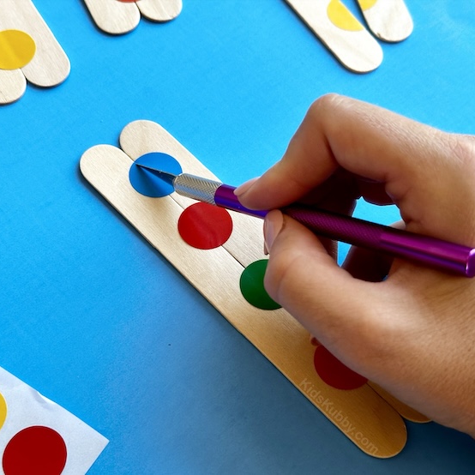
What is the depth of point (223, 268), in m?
0.303
